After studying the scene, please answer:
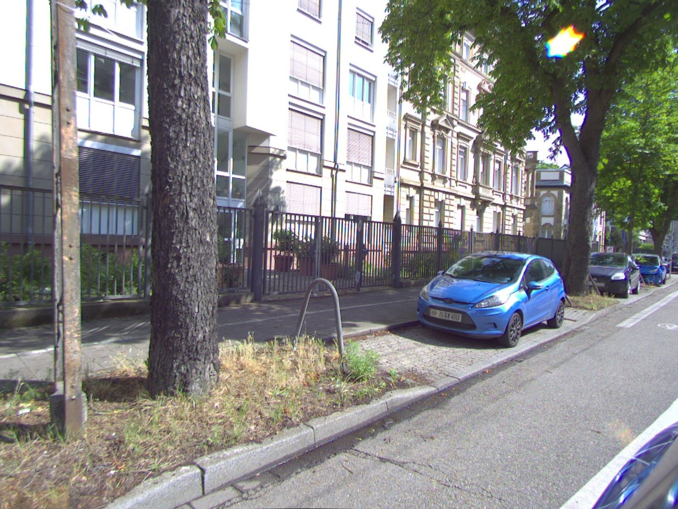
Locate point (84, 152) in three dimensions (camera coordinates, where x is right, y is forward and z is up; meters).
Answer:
(-1.68, 2.66, 0.65)

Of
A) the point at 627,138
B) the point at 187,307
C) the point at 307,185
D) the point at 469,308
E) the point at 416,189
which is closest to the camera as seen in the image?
the point at 469,308

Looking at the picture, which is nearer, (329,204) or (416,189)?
(329,204)

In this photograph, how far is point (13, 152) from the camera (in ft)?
33.8

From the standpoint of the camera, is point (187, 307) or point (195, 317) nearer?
point (195, 317)

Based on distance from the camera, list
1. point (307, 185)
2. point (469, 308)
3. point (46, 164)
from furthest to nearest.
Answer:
1. point (307, 185)
2. point (46, 164)
3. point (469, 308)

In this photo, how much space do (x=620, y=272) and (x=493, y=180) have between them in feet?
62.5

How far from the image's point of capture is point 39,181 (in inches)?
423

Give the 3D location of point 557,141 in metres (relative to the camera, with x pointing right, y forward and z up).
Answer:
(6.14, 12.34, 3.06)

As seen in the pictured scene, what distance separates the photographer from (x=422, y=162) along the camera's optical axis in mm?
25133

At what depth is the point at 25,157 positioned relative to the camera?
1050 cm

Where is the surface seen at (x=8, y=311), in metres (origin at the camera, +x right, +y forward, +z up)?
(-4.77, 5.73, -0.79)

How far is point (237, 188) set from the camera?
54.6 ft

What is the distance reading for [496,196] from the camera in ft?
108

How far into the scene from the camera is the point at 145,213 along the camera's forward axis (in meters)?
12.7

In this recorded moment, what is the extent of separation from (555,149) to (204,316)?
10486 millimetres

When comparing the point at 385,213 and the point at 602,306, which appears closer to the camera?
the point at 602,306

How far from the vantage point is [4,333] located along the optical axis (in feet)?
17.8

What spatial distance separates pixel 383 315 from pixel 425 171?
1838 centimetres

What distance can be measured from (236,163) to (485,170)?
20.6m

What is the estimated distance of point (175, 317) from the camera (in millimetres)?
7003

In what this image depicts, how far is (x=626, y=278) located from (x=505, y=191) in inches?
816

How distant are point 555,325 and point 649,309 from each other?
16.5ft
